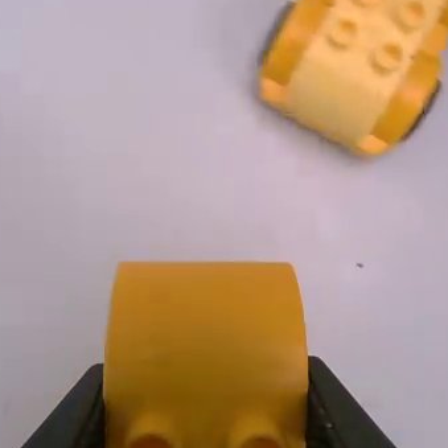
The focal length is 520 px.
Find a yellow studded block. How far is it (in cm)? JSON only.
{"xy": [208, 360], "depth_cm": 8.3}
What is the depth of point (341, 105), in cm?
17.3
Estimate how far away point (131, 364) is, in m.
0.08
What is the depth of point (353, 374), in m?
0.19
